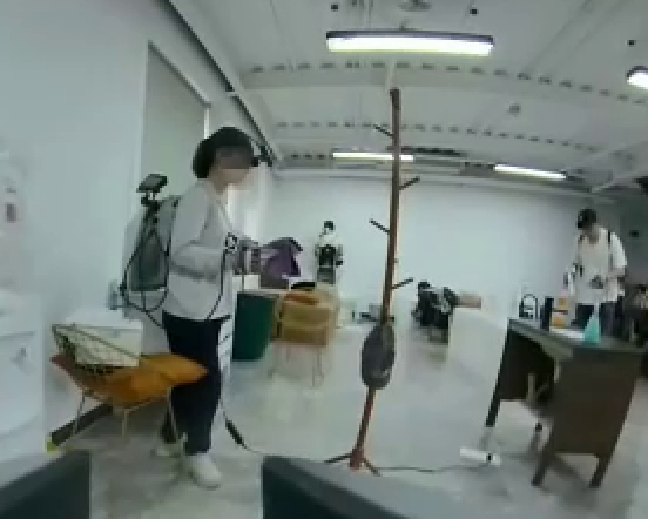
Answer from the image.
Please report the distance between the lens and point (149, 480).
It's 125.7 cm away.

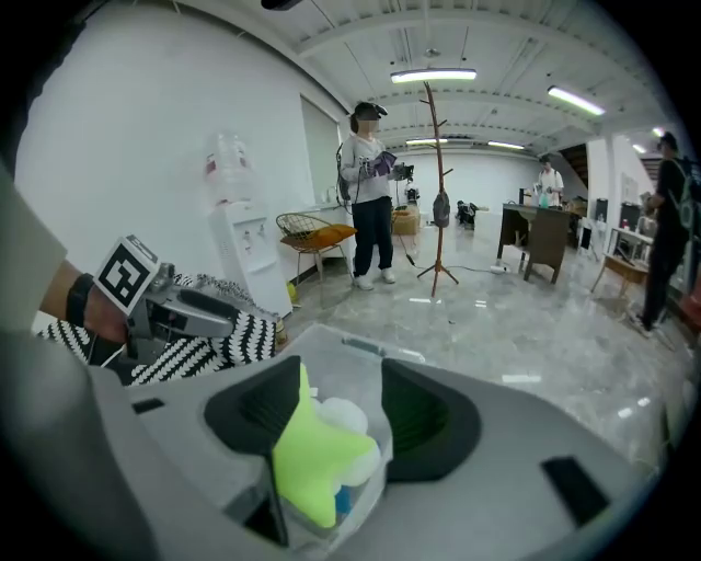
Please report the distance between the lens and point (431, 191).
It's 464.1 cm away.

